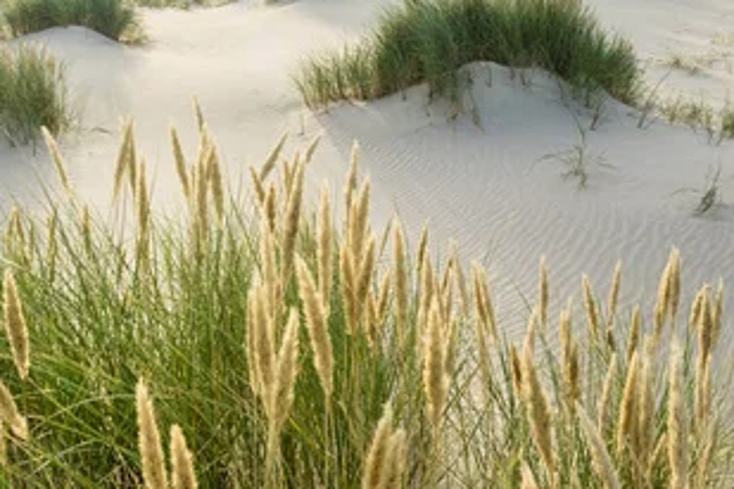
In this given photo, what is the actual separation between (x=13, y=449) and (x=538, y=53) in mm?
5791

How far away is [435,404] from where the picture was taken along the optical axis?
1.02 metres

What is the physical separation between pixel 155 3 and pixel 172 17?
3340mm

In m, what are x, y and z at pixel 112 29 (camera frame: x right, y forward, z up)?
(-3.90, 10.58, 3.29)

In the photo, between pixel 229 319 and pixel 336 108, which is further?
pixel 336 108

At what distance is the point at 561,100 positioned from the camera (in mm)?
6142

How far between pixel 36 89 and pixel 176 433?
5.48m

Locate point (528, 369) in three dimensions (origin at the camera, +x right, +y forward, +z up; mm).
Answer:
(214, 997, -162)

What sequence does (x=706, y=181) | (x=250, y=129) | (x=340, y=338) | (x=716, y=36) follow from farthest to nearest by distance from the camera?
(x=716, y=36)
(x=250, y=129)
(x=706, y=181)
(x=340, y=338)

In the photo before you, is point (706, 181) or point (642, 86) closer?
point (706, 181)

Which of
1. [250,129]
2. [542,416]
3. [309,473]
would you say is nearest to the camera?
[542,416]

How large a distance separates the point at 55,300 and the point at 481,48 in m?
5.44

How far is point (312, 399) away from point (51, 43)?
9311 mm

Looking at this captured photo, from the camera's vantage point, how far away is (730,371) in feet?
9.59

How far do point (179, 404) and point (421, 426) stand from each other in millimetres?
548

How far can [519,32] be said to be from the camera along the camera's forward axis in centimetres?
637

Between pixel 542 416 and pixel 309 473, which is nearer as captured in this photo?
pixel 542 416

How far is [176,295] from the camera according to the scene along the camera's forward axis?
6.49 ft

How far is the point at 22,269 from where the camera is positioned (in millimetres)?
1817

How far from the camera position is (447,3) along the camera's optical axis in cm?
691

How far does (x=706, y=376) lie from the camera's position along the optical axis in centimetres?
136

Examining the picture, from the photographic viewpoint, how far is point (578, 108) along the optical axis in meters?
6.07

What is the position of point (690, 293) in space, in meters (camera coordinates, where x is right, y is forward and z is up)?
(1.58, 3.64, -0.22)
